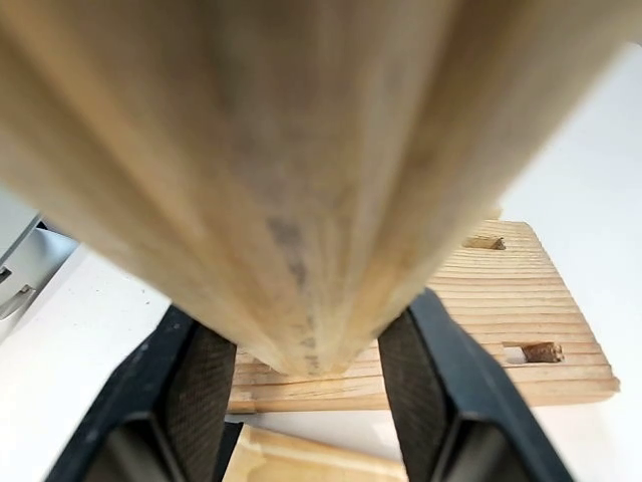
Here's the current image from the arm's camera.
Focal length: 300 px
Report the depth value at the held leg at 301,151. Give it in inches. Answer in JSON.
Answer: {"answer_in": 1.5}
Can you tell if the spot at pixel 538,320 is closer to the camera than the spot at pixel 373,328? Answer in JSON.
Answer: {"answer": false}
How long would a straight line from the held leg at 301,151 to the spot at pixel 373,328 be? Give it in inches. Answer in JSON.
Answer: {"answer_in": 2.0}
